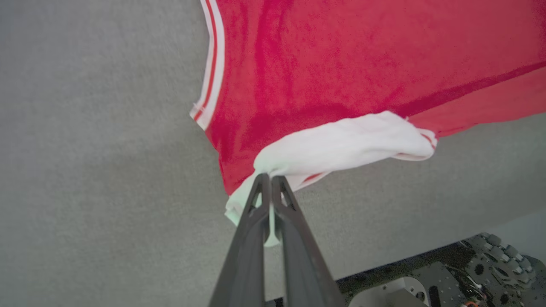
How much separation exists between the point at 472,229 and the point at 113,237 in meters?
0.38

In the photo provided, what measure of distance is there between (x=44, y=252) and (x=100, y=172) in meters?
0.09

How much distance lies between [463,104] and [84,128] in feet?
1.26

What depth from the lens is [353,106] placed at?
0.20 metres

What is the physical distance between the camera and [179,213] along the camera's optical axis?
19.1cm

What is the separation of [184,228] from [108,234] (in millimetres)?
67

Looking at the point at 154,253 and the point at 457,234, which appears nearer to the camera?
the point at 154,253

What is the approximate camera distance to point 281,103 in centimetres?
19.4

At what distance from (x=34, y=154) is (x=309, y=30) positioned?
0.29 m

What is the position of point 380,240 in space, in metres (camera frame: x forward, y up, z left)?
(0.216, -0.100, -0.117)

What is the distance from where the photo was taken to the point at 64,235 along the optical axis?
182mm

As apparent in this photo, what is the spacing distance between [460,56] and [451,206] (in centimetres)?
16.6

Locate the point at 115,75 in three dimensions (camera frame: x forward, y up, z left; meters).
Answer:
(0.197, 0.068, 0.147)

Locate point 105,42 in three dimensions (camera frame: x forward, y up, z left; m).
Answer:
(0.202, 0.103, 0.162)

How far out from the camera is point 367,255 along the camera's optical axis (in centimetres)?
21.5

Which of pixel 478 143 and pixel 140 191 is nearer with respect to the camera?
pixel 140 191

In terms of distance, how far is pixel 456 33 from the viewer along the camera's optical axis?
21.8 centimetres

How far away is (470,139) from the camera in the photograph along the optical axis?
0.730 ft

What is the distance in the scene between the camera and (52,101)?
19.5 cm

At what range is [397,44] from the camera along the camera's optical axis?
0.692 feet
